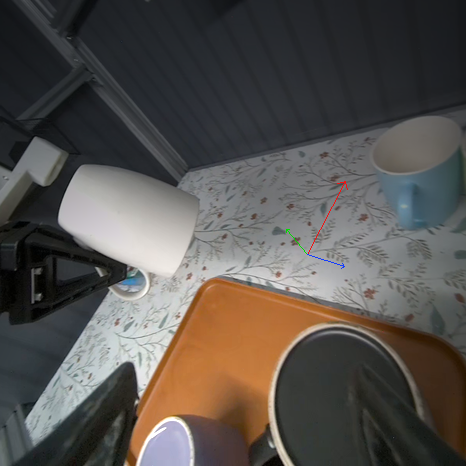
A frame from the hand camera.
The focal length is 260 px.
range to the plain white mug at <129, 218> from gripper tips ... 6.3 inches.
